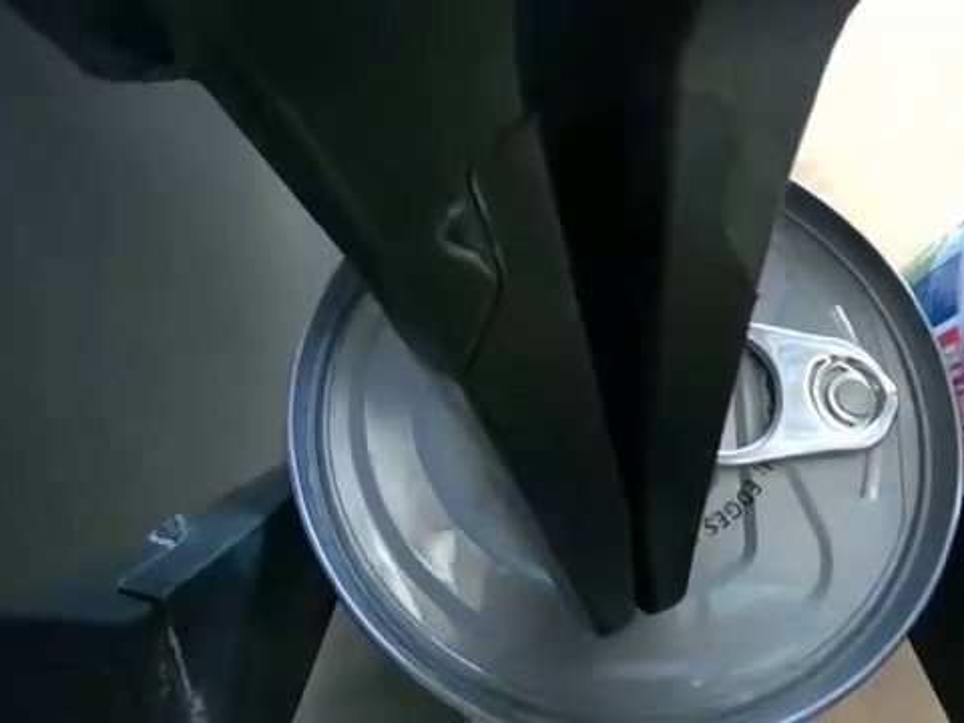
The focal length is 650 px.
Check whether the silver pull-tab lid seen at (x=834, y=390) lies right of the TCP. yes
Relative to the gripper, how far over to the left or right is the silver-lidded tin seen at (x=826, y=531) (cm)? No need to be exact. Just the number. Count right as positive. +2
